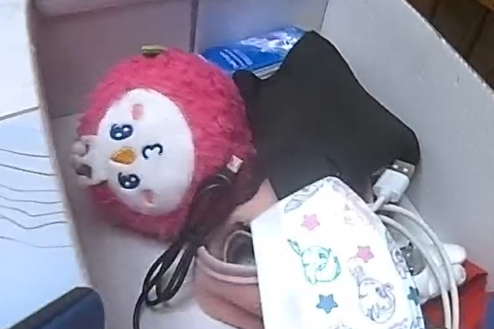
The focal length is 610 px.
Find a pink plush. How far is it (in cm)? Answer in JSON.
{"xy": [164, 122], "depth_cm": 28.5}
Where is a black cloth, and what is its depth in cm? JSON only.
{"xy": [313, 122], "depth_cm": 29.4}
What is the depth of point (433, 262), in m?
0.299
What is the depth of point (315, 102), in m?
0.312
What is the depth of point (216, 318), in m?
0.294
